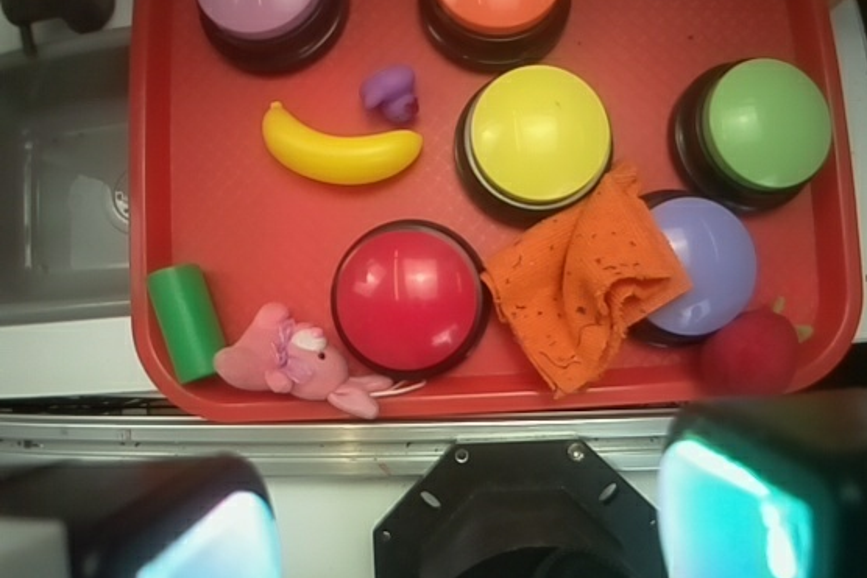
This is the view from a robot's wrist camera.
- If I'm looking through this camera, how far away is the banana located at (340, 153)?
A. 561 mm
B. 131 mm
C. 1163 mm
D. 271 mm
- D.
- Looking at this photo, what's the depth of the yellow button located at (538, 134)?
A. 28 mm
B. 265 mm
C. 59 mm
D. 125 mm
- B.
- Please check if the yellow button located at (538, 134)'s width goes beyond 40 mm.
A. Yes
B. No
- A.
